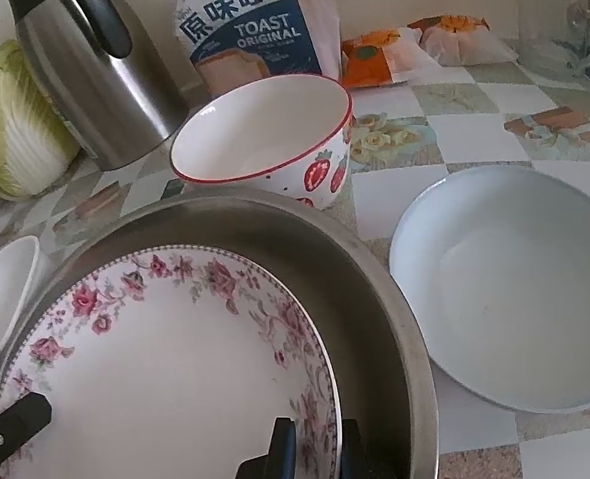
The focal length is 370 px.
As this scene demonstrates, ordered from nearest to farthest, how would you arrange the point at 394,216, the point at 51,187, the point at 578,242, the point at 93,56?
the point at 578,242 → the point at 394,216 → the point at 93,56 → the point at 51,187

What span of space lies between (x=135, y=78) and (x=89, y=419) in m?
0.32

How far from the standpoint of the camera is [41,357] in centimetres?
16.2

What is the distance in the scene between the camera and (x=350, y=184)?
0.813 ft

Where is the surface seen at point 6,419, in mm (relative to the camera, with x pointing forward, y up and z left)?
(119, -73, 139)

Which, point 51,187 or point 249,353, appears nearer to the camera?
point 249,353

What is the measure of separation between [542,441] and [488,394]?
0.07m

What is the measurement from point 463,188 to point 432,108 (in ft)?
0.53

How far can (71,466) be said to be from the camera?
0.446 feet

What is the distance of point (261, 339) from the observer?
0.15 m

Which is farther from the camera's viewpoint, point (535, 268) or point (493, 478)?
point (535, 268)

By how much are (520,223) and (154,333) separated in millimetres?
187

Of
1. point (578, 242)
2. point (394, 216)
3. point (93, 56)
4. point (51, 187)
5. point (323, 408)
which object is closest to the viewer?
point (323, 408)

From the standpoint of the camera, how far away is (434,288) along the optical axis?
0.15m

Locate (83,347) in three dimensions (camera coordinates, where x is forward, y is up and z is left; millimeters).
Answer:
(171, -52, 116)

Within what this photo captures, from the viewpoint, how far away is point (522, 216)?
0.15 metres

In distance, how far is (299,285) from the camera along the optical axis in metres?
0.15

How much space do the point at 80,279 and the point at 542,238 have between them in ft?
0.81

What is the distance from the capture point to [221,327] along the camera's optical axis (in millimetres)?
161

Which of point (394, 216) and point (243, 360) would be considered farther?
point (394, 216)

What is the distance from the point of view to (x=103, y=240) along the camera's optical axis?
0.639ft

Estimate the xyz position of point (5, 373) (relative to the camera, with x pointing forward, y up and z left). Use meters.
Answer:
(0.148, -0.061, 0.162)

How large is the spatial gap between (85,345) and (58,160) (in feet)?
1.06
